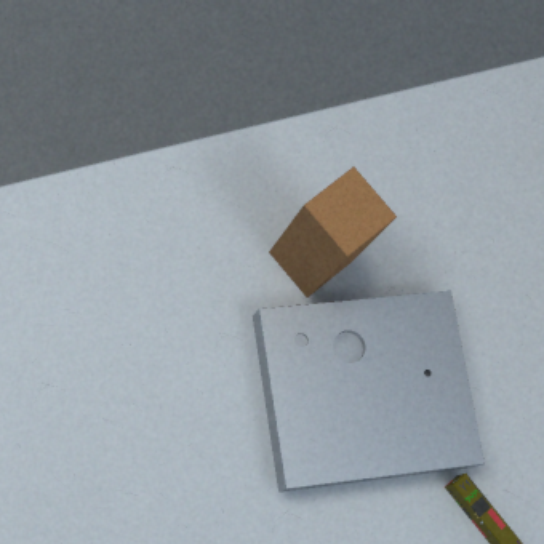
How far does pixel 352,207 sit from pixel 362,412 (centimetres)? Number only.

18.8

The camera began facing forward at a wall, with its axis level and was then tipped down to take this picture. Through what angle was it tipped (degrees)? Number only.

70

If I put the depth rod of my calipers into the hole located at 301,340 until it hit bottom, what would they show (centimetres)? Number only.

0.4

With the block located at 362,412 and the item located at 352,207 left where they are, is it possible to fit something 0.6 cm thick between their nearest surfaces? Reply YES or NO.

YES

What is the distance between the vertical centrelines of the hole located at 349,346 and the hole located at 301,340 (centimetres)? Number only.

4.4

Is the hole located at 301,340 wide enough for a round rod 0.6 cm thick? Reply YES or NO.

YES

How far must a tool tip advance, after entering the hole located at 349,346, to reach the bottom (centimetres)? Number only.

0.8

